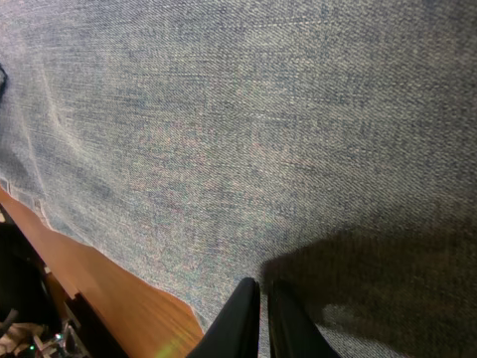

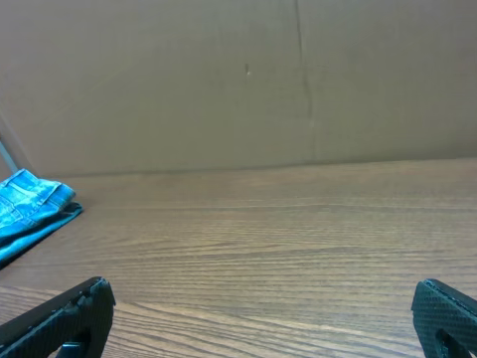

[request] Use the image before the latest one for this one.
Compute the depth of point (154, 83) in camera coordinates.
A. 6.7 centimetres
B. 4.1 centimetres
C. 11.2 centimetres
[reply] C.
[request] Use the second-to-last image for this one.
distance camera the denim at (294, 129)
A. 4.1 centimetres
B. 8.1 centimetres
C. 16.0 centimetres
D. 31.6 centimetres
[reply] B.
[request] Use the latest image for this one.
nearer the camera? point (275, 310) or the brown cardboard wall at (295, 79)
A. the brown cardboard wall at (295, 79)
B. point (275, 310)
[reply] B.
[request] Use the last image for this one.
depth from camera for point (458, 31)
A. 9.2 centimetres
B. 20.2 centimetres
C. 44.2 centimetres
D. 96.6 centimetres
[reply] C.
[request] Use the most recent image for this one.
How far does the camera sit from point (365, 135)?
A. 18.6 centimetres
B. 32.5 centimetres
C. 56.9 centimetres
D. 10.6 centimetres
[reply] C.
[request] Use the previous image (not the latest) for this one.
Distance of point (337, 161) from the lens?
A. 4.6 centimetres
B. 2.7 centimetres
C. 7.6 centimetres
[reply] C.
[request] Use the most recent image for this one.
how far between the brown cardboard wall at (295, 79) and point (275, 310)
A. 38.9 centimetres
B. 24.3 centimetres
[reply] A.
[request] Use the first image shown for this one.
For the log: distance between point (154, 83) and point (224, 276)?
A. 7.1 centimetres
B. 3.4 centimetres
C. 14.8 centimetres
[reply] A.
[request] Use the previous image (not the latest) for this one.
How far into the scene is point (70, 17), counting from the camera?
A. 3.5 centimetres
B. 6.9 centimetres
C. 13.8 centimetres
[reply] C.
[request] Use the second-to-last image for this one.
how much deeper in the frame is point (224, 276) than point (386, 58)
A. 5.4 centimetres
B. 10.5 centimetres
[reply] A.
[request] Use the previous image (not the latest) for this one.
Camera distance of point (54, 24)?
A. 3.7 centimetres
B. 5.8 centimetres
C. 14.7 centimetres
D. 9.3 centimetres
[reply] C.
